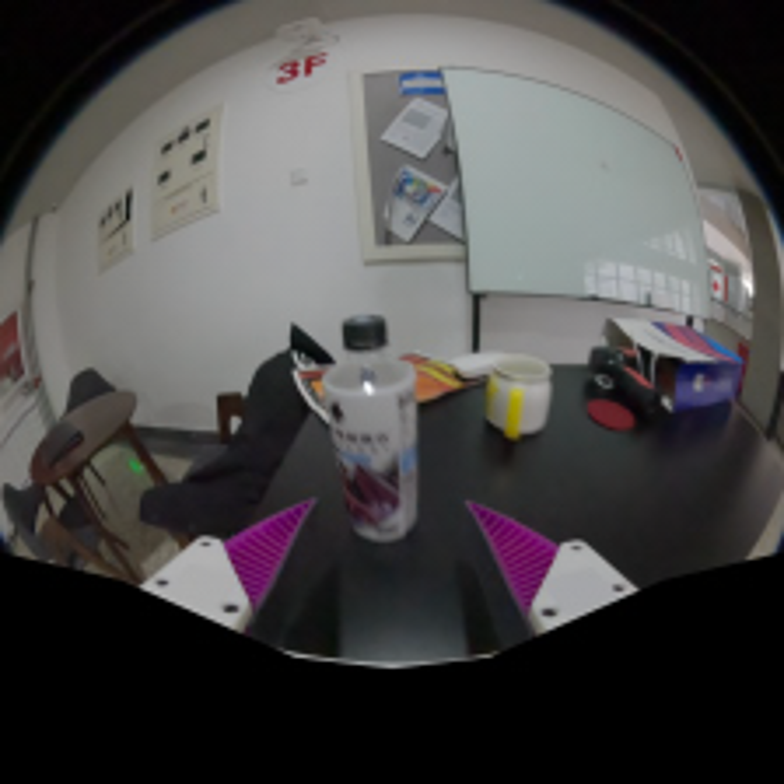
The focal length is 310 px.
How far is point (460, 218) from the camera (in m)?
1.090
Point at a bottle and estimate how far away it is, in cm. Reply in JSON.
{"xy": [372, 397], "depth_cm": 19.0}
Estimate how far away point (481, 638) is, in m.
0.156
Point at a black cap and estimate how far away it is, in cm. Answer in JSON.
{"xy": [362, 334], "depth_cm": 18.6}
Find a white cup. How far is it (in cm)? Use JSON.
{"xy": [519, 386], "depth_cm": 35.6}
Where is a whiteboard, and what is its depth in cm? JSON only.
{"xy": [565, 194], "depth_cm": 68.0}
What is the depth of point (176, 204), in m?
1.084
